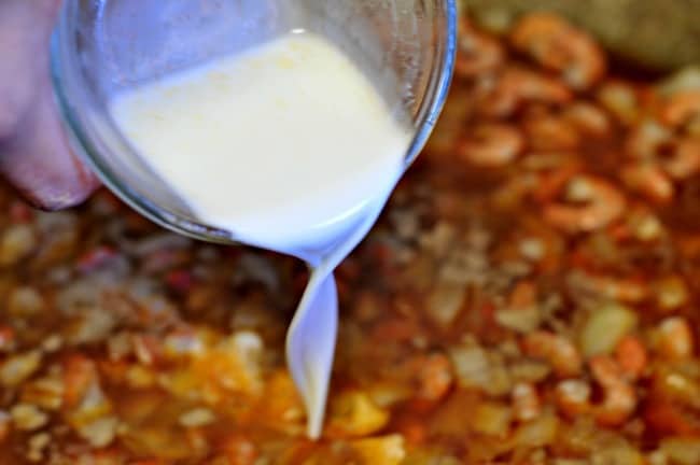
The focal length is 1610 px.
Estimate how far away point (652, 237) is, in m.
0.437
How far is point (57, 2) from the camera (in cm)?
35.6
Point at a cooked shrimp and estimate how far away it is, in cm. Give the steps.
Position in the image: (560, 48)
Edges: (518, 23), (602, 75)
Size in pixels = √((602 − 518)² + (75 − 23)²) = 99 px
Physical size ≈ 3.0 cm
Depth = focal length × physical size ÷ size in pixels = 1610 × 3.0 ÷ 99 = 48.8 cm
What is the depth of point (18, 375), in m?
0.396
